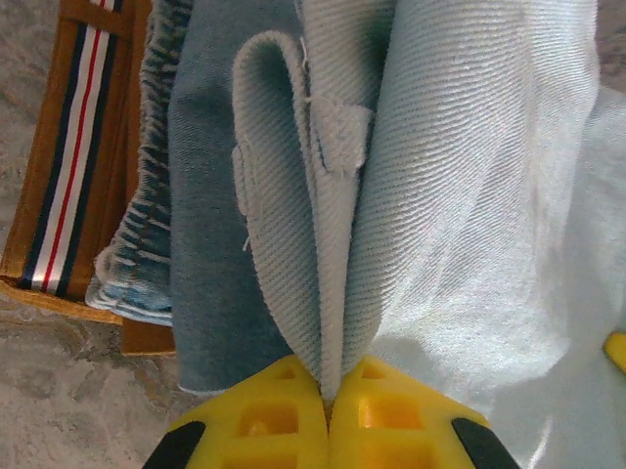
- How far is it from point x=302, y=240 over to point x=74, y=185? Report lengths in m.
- 0.183 m
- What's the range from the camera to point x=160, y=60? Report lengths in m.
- 0.179 m
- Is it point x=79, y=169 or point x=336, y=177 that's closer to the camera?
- Point x=336, y=177
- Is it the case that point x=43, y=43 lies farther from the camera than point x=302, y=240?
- Yes
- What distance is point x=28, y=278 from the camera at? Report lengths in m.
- 0.183 m
